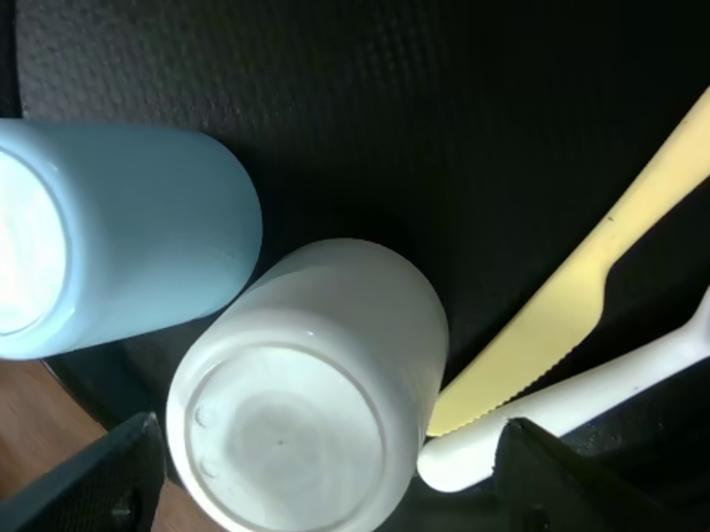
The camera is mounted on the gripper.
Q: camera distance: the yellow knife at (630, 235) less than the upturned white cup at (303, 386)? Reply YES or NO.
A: NO
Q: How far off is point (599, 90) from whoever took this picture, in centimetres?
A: Maybe 16.2 centimetres.
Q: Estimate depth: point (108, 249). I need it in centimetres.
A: Approximately 10.8 centimetres.
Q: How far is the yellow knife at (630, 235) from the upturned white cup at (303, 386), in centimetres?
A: I get 12.6 centimetres.
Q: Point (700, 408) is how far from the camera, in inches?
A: About 6.7 inches from the camera.
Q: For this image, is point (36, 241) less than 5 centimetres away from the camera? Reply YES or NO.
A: NO
